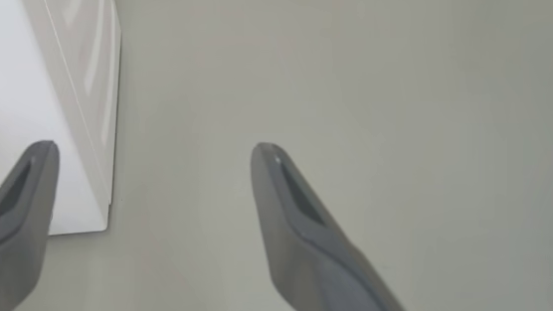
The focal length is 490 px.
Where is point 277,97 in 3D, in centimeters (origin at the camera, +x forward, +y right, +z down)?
(77.6, 0.0, -8.9)

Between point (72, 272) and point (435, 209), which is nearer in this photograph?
point (72, 272)

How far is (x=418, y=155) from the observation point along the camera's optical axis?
0.712 metres

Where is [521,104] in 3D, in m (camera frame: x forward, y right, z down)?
(0.781, 0.327, -0.073)

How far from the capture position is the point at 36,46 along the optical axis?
1.187ft

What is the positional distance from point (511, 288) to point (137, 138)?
48.0cm

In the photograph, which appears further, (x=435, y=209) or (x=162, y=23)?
(x=162, y=23)

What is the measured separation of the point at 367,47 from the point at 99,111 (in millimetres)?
470

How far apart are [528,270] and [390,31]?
0.435 meters

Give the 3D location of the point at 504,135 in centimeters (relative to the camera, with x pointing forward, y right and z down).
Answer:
(74.2, 29.0, -2.9)

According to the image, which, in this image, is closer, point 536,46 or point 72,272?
point 72,272

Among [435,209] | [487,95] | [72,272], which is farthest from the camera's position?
[487,95]

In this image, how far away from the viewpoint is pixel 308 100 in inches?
30.39

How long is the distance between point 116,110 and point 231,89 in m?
0.185

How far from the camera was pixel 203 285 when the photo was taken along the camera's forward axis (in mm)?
570

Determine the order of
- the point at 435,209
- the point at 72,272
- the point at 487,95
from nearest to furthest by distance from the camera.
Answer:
the point at 72,272 → the point at 435,209 → the point at 487,95

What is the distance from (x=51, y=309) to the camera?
533 millimetres

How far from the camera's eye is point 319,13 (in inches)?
36.42

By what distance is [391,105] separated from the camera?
0.771 meters

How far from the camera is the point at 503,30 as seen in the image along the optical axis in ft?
2.922

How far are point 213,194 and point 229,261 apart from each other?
0.099 m

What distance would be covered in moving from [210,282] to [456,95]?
45.3 centimetres

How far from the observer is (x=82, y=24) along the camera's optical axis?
0.512 meters
